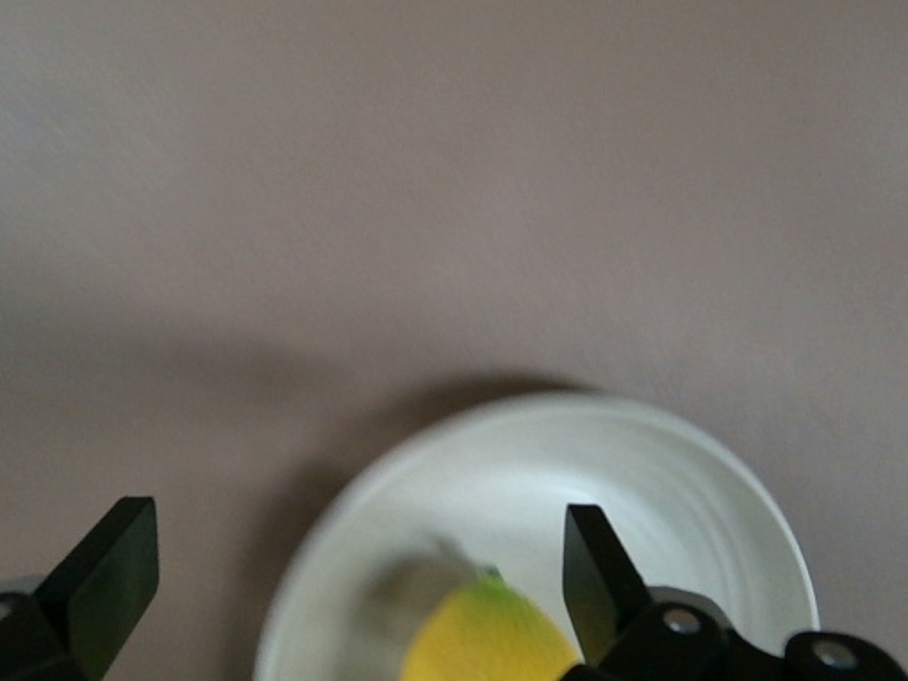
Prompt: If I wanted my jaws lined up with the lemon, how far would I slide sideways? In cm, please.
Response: Right: 3.6 cm.

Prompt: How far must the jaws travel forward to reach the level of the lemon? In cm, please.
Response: 4.1 cm.

